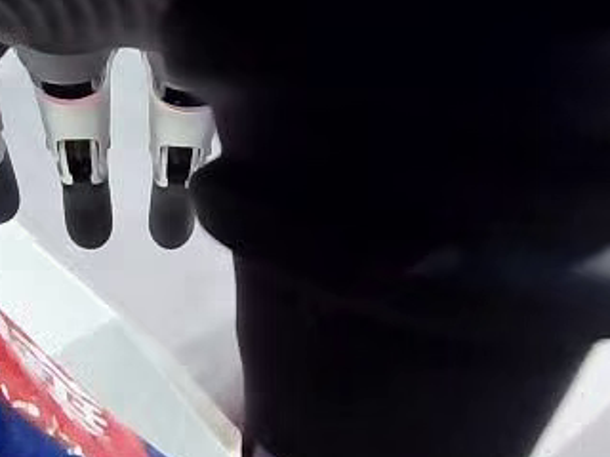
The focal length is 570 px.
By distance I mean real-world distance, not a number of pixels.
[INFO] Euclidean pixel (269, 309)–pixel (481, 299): 0.021 metres
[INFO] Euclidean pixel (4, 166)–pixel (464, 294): 0.160 metres
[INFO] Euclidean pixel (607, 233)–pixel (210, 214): 0.036 metres
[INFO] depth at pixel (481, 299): 0.050 metres
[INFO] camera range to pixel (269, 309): 0.061 metres
